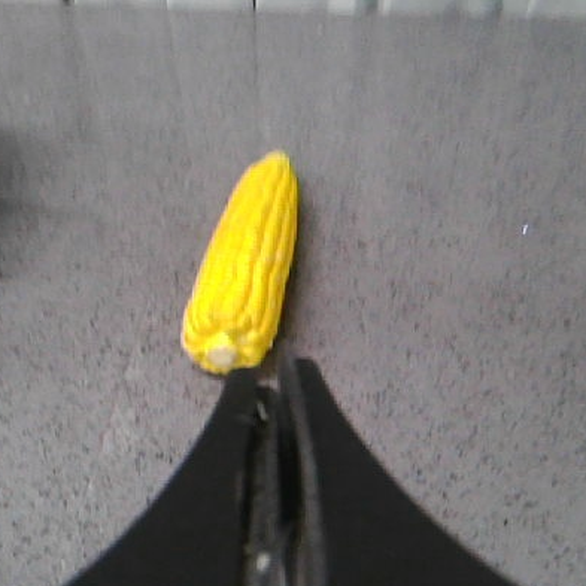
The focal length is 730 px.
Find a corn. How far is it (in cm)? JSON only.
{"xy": [230, 319], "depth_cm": 35.6}
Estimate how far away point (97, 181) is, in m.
0.521
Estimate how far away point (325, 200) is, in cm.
50.0
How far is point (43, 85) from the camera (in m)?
0.628
